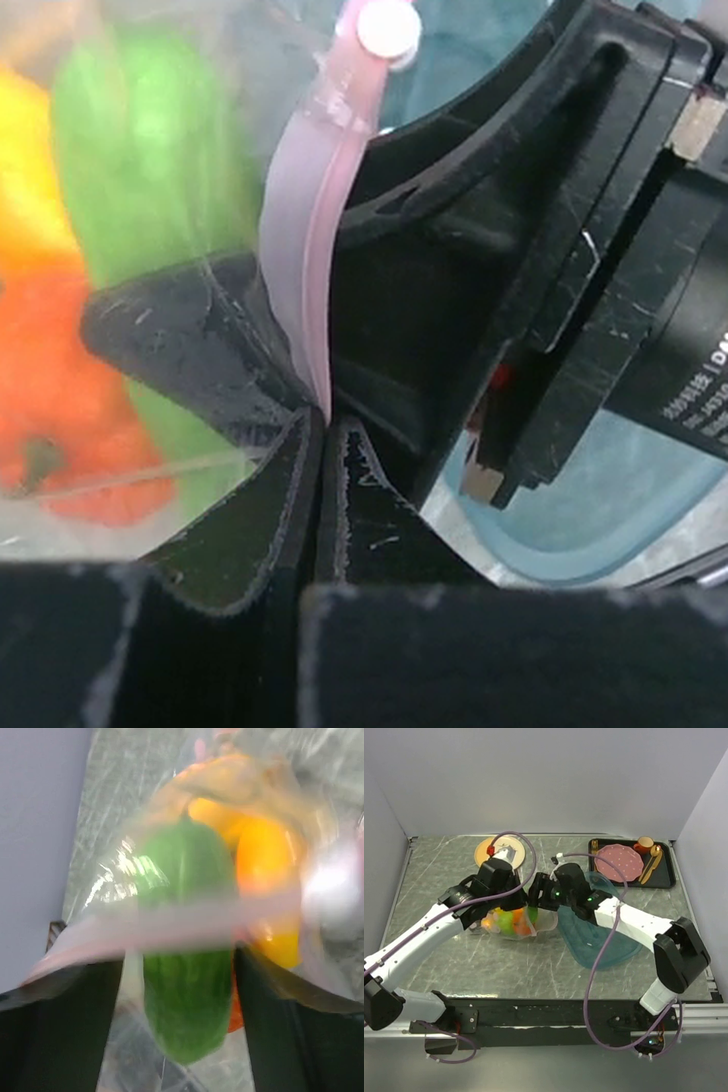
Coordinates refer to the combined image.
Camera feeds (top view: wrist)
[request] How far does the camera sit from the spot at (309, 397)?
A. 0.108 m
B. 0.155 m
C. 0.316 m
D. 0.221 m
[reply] B.
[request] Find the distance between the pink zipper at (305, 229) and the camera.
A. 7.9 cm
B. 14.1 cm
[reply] B.
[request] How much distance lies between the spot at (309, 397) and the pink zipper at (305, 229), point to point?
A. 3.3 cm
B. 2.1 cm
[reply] A.
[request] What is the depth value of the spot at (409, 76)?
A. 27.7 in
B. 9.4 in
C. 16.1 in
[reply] C.
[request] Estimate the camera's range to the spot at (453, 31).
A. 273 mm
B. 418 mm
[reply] B.
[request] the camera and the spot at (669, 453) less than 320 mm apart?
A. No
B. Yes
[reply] A.
